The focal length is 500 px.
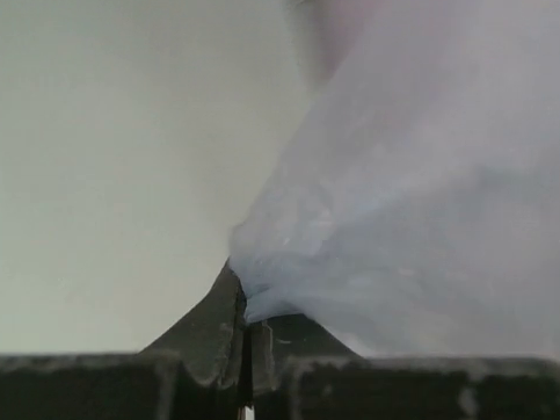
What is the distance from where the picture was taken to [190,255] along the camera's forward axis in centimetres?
59.6

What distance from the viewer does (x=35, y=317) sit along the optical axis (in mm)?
437

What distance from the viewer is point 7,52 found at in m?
0.469

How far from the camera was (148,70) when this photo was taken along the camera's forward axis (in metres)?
0.609

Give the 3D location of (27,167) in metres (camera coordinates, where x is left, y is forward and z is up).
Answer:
(0.241, 0.461, 0.040)

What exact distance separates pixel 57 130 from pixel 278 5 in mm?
530

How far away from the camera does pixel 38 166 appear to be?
46.9 centimetres

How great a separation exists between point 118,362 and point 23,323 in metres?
0.458

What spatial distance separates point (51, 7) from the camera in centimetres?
51.8

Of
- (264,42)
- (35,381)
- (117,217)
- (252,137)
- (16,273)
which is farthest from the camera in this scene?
(264,42)

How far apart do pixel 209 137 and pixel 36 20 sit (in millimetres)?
250

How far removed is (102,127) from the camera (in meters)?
0.536

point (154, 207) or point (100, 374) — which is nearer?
point (100, 374)

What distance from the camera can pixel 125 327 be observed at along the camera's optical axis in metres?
0.506

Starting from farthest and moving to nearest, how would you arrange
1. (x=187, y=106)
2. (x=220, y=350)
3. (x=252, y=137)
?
(x=252, y=137), (x=187, y=106), (x=220, y=350)

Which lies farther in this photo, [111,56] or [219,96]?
[219,96]

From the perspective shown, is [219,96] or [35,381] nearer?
[35,381]

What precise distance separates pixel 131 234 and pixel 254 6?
0.478 m

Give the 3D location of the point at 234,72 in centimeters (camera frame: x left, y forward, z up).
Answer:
(6.9, 74.1, 20.6)

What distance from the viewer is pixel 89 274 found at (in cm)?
48.8

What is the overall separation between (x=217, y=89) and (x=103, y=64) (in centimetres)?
18.3

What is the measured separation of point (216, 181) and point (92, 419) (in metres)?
0.636

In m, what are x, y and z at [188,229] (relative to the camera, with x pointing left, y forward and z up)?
(0.112, 0.603, -0.023)
